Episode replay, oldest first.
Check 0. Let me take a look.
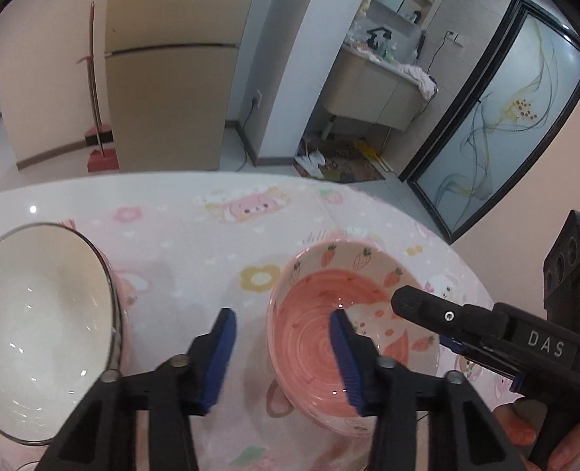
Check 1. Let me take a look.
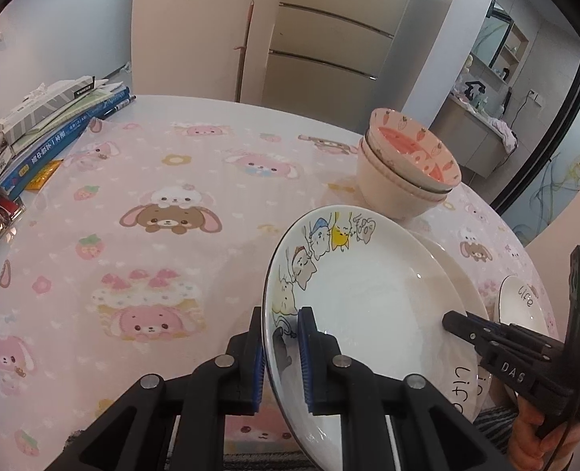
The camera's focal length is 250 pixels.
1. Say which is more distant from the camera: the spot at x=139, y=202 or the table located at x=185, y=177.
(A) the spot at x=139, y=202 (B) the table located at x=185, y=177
B
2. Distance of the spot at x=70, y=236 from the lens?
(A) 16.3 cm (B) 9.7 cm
A
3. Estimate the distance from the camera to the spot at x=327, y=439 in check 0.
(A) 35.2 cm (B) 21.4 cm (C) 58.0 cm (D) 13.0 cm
D
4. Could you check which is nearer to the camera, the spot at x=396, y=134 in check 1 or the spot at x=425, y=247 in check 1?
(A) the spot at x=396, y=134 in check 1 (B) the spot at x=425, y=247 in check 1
B
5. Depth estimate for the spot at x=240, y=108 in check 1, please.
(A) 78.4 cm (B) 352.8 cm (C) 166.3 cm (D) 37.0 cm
D
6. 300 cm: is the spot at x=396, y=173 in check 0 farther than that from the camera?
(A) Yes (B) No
B
